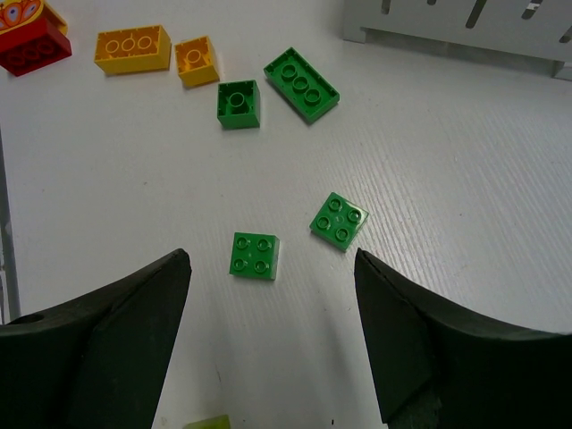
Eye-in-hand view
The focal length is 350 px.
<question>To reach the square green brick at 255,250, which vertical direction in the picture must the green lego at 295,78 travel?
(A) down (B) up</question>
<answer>(A) down</answer>
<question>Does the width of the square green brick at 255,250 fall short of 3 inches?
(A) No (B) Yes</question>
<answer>(B) Yes</answer>
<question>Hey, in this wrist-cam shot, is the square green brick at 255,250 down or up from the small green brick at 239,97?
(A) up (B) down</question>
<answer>(B) down</answer>
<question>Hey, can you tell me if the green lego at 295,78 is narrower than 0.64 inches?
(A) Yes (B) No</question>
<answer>(B) No</answer>
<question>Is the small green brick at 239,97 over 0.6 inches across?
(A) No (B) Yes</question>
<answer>(B) Yes</answer>
